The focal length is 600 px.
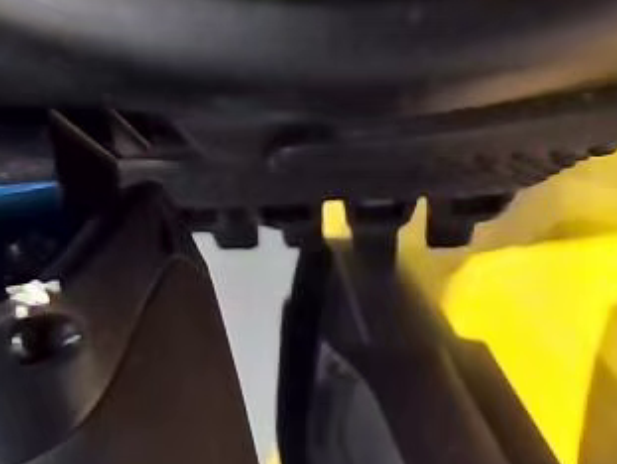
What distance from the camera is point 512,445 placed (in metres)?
0.158

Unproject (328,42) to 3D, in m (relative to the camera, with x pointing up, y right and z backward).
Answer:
(0.018, 0.002, -0.058)

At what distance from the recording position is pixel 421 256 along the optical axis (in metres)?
0.228

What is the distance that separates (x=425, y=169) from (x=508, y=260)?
0.118 m

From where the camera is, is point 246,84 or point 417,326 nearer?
point 246,84

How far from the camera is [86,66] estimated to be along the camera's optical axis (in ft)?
0.186

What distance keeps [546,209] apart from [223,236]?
107 millimetres

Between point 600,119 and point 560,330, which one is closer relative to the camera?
point 600,119

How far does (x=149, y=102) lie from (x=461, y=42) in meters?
0.031

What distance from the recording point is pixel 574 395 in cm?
15.8

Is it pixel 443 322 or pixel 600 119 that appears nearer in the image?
pixel 600 119

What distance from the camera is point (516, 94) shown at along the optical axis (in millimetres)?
63

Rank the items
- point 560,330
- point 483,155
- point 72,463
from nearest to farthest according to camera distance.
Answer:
point 72,463, point 483,155, point 560,330

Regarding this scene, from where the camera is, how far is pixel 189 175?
8.4 centimetres

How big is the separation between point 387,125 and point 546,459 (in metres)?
0.121

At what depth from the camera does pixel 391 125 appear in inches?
2.74

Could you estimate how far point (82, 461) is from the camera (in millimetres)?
52

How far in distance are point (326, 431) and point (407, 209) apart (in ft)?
0.416

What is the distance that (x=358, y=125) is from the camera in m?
0.069

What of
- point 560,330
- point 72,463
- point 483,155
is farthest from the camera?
point 560,330

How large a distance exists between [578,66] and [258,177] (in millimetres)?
41

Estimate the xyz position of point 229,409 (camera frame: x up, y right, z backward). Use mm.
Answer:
(-24, -11, -78)

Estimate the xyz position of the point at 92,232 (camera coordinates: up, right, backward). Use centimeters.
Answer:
(0.0, -2.2, -6.1)
